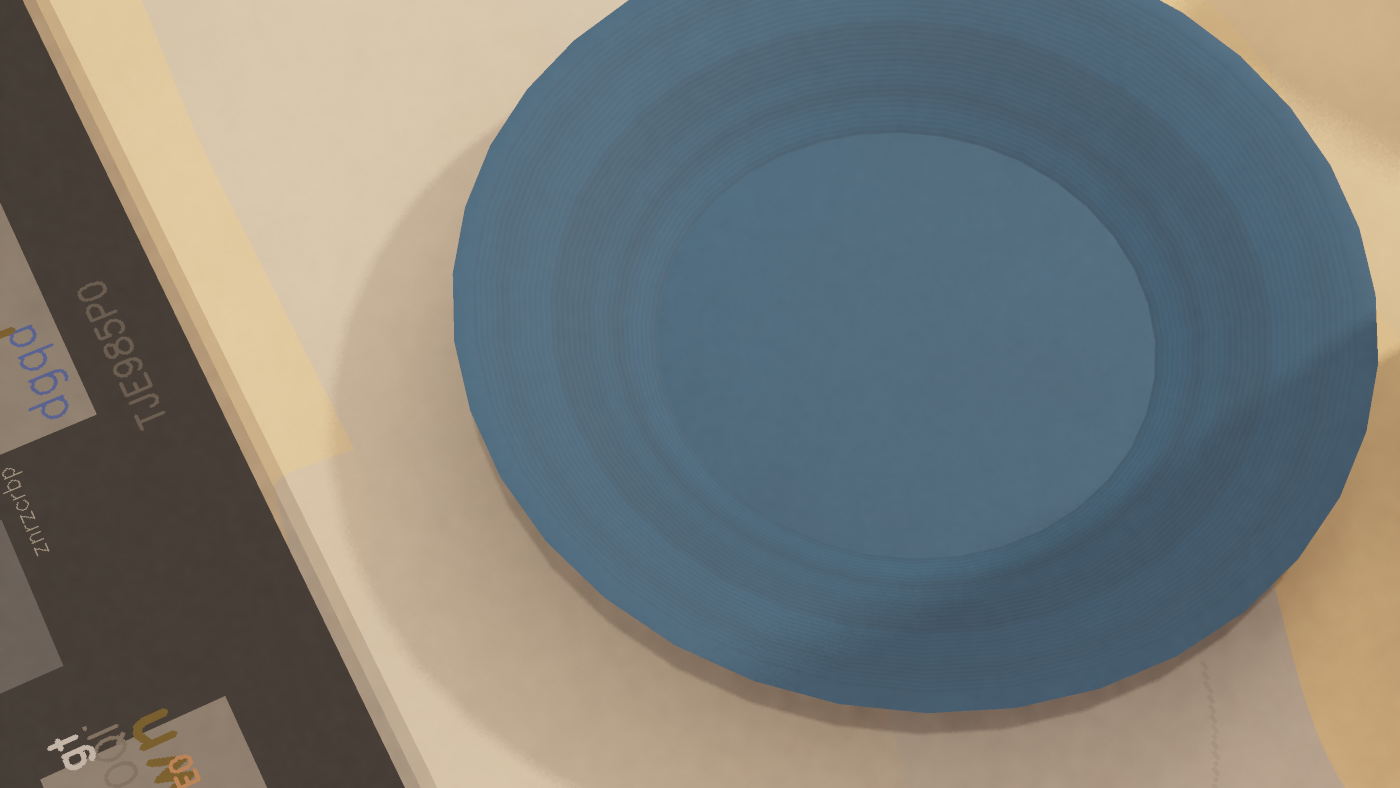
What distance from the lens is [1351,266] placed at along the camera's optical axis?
38.3 cm

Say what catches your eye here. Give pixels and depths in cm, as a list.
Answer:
- plate (916,337): 39.3 cm

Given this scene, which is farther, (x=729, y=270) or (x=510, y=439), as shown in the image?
(x=729, y=270)

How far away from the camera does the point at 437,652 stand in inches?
14.50

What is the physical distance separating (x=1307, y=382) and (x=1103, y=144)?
0.056 metres

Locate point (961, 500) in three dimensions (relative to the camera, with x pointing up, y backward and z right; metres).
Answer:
(-0.016, -0.378, 0.040)

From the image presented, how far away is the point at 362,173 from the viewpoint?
0.412 metres

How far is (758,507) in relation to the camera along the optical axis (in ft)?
1.236

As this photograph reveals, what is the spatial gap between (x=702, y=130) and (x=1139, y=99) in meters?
0.072

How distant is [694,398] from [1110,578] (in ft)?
0.232

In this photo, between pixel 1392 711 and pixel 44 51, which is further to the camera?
pixel 44 51

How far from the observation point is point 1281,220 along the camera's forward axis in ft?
1.283

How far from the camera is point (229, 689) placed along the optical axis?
3.725 ft

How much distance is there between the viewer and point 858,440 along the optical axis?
38.3 cm

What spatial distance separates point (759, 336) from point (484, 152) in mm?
60

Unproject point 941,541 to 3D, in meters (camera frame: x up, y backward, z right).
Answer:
(-0.022, -0.374, 0.037)

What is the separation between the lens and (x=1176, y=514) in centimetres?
36.9

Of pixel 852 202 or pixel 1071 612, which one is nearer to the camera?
pixel 1071 612
